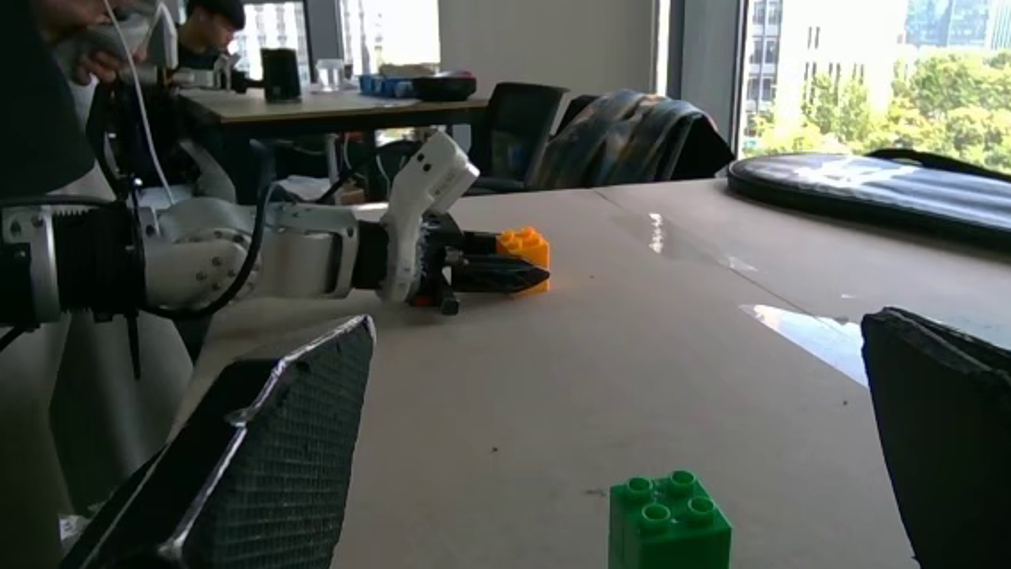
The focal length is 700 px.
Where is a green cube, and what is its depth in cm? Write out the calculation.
Position in the image: (671, 534)
Opposite edges: (610, 553), (728, 553)
Span in the image = 728 - 610 = 118 px
Real span ≈ 4.0 cm
Depth = focal length · real span / span in the image = 700 · 4.0 / 118 = 23.7 cm
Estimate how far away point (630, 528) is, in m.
0.228
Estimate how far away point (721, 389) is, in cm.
38.2
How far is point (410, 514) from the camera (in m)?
0.285
